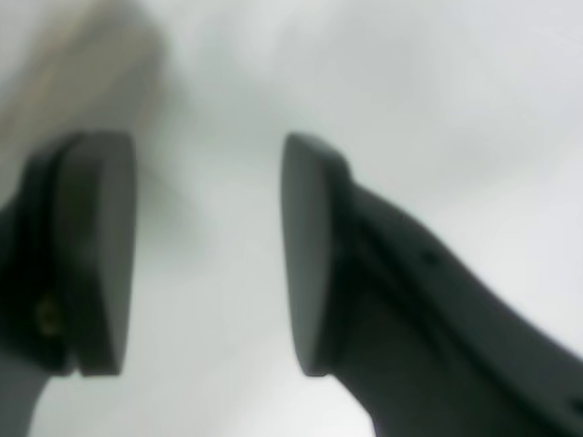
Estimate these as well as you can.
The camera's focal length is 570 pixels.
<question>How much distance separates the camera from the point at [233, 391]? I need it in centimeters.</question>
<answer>16.5</answer>
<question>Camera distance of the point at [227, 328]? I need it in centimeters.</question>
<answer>16.3</answer>
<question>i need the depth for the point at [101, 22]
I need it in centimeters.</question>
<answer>14.7</answer>
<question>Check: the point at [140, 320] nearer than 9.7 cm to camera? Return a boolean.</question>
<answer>False</answer>
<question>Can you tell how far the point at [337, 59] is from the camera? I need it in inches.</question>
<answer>6.3</answer>
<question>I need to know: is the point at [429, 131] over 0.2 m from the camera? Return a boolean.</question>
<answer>False</answer>
